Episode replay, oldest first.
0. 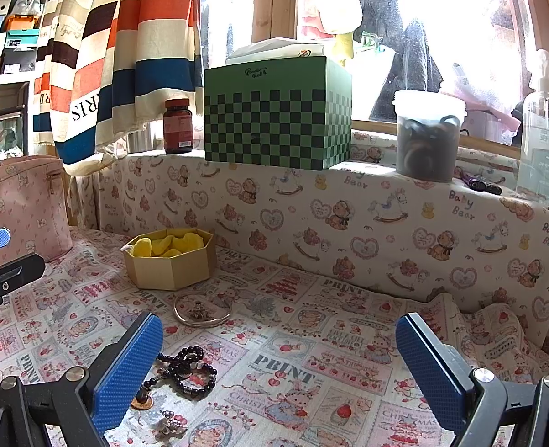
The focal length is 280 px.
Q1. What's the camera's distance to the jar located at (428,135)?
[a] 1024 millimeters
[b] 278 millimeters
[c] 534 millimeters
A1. [b] 278 millimeters

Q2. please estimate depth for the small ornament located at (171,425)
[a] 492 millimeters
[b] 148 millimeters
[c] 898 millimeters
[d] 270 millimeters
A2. [b] 148 millimeters

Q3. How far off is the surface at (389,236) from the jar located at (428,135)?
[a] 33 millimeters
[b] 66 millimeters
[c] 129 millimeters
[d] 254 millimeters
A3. [c] 129 millimeters

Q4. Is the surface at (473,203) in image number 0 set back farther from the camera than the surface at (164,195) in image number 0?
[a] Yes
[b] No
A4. [b] No

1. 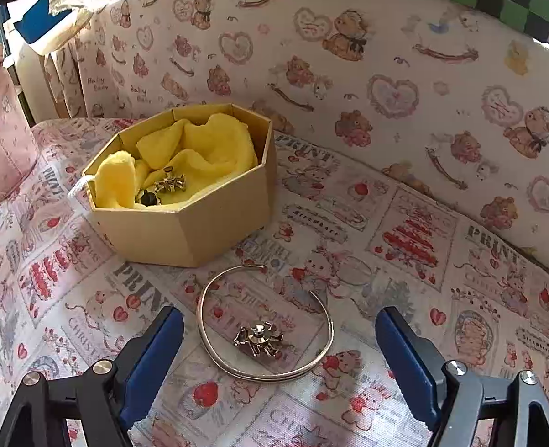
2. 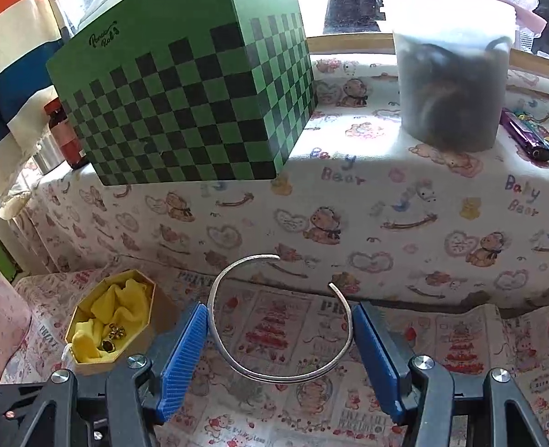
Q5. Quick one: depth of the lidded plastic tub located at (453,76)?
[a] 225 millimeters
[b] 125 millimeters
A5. [b] 125 millimeters

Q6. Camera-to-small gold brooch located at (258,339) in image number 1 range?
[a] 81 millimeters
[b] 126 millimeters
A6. [b] 126 millimeters

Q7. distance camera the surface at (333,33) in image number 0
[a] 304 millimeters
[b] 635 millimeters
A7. [b] 635 millimeters

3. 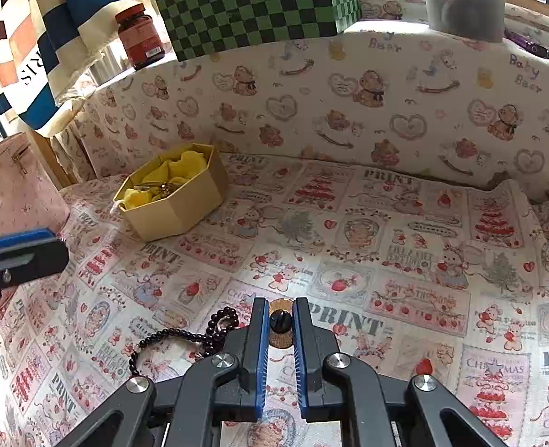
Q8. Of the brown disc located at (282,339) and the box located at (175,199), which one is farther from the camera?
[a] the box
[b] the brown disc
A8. [a] the box

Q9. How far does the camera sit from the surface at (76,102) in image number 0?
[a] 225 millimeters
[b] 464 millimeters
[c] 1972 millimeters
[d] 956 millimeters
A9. [b] 464 millimeters

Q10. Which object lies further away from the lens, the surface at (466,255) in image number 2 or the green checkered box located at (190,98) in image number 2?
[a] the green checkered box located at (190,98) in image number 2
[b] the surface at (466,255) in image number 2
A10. [b] the surface at (466,255) in image number 2

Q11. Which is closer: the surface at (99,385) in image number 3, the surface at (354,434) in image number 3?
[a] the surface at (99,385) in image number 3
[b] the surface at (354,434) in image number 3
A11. [b] the surface at (354,434) in image number 3

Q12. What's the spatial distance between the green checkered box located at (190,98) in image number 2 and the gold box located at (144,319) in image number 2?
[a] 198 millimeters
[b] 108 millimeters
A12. [a] 198 millimeters

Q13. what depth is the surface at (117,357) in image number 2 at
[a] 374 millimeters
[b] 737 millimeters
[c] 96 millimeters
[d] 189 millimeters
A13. [d] 189 millimeters

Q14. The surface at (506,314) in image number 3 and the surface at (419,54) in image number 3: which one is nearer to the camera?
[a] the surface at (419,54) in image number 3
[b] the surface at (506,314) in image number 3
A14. [b] the surface at (506,314) in image number 3

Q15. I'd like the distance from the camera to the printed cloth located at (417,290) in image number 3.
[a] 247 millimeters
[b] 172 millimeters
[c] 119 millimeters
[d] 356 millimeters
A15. [b] 172 millimeters

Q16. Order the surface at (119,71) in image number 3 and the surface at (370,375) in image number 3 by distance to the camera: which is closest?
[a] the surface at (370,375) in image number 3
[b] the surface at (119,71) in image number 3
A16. [a] the surface at (370,375) in image number 3

